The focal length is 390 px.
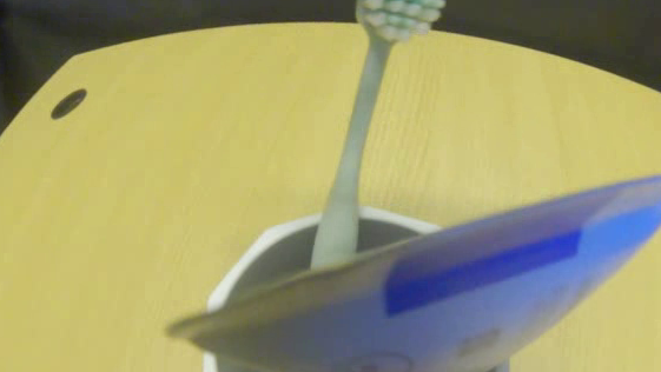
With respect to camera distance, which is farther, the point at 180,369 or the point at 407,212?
the point at 407,212

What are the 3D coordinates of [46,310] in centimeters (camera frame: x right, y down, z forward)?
(-22.5, 8.8, 22.1)

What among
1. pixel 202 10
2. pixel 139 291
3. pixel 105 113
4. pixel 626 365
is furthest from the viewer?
pixel 202 10

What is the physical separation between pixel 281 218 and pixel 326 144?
0.247 ft

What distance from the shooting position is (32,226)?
10.82 inches

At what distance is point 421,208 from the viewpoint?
0.778ft

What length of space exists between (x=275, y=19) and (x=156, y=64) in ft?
0.592

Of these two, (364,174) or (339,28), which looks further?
(339,28)

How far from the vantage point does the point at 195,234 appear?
243 mm

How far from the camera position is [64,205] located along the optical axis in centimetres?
28.3

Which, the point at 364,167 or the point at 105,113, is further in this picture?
the point at 105,113

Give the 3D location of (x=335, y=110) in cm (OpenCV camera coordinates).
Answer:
(0.3, -7.1, 30.5)

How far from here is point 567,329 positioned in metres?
0.177

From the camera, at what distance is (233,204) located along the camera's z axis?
0.836 ft

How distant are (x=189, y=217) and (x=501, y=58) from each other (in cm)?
33.7

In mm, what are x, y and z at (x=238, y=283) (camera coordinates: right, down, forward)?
(-24, 28, 95)

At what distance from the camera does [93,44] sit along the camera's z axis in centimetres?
55.0

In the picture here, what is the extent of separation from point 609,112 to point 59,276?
508mm

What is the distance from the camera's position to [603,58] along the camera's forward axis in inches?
14.53

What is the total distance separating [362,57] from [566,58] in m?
0.268

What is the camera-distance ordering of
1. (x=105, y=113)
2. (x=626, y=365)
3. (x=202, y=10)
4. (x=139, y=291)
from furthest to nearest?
(x=202, y=10) → (x=105, y=113) → (x=139, y=291) → (x=626, y=365)

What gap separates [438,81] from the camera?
323mm

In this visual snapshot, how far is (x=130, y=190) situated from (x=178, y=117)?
3.57 inches
